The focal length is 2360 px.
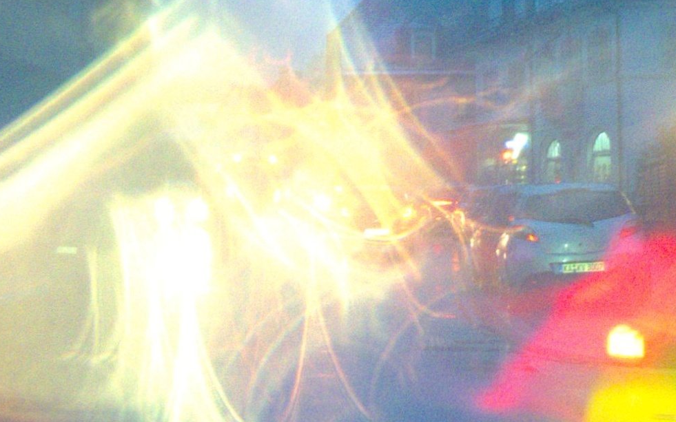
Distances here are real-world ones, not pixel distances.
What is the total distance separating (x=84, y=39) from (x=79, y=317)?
7.05 meters

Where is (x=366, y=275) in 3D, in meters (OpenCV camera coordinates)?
(0.59, 1.32, 49.25)

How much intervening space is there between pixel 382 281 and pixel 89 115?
9415 mm

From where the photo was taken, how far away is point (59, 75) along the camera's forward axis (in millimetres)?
47290

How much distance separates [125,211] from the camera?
45864mm

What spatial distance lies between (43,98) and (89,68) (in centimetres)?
133

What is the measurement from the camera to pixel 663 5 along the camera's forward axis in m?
75.4

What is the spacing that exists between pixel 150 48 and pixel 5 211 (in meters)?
15.9

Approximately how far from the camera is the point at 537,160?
26.9 meters

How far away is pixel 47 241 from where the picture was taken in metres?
45.8

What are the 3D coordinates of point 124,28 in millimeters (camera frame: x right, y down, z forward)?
(-5761, -4903, 64068)

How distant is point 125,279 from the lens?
1799 inches

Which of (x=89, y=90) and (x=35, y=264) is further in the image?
(x=89, y=90)

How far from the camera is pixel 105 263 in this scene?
150 ft

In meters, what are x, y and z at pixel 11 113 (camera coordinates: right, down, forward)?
(-7.13, -2.10, 51.85)

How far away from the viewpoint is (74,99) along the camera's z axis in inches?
2166

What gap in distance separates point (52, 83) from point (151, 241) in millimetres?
3708

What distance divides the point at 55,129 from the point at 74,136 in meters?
0.50

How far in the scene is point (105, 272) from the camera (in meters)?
45.8
